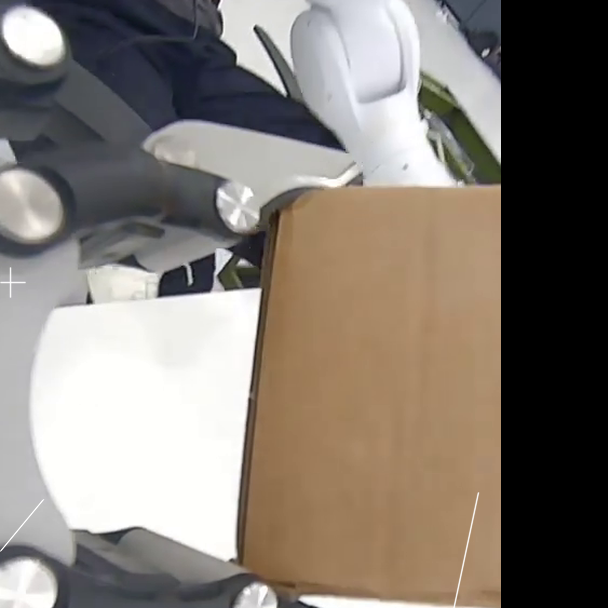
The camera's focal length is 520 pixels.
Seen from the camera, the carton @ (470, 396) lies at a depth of 3 inches.
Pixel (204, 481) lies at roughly 19 inches from the camera.
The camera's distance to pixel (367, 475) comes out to 3 inches.
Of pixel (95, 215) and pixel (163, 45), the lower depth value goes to pixel (95, 215).
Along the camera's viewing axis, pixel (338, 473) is 3 inches out.
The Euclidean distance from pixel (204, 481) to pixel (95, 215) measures 17 inches.
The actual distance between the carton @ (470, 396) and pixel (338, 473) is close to 1 inch.
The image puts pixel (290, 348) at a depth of 4 inches.
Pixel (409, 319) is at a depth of 4 inches.
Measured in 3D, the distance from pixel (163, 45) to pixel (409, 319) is 35 inches.
